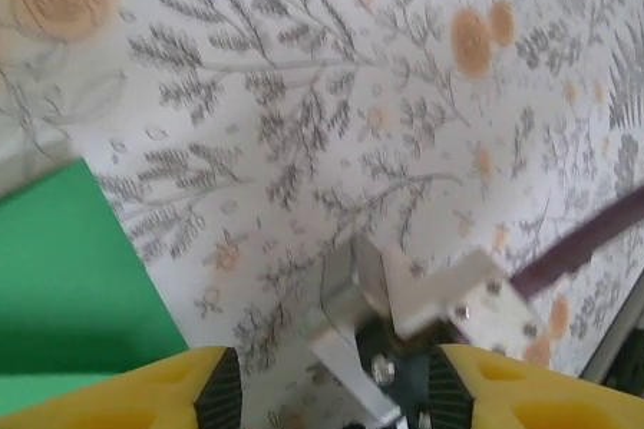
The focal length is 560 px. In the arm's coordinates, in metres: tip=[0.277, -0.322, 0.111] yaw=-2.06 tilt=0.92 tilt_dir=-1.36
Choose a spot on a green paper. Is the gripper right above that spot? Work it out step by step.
Green paper: pixel (5, 294)
Spot straight below the gripper: (100, 306)
Gap right in the picture ≈ -0.026 m
Gap up in the picture ≈ 0.006 m
Picture right, in the arm's axes = (cos(yaw), sin(yaw)) = (cos(-2.06), sin(-2.06)) = (-0.470, -0.883)
Picture up, in the arm's axes = (-sin(yaw), cos(yaw)) = (0.883, -0.470)
Move = gap right × picture right + gap up × picture up = -0.026 × (-0.470, -0.883) + 0.006 × (0.883, -0.470) = (0.018, 0.020) m
New position = tip + move = (0.277, -0.322) + (0.018, 0.020) = (0.295, -0.302) m
Length of the move = √(0.018² + 0.020²) = 0.027 m
Lined up (within 0.02 m)? 0.027 ≥ 0.02, so no
